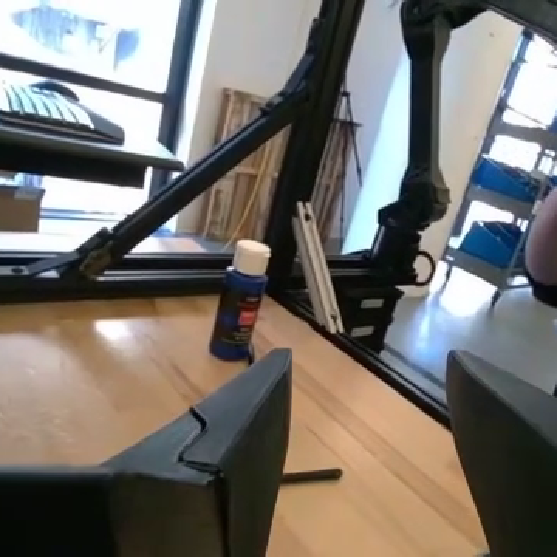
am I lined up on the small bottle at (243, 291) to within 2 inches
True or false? False
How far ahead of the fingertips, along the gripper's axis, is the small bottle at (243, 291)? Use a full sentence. The remaining forward travel before the fingers are even with the small bottle at (243, 291) is 27.7 centimetres.
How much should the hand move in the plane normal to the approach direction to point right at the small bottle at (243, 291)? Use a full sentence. The in-plane displacement from the gripper axis to the small bottle at (243, 291) amounts to 7.3 centimetres left and 8.7 centimetres down.
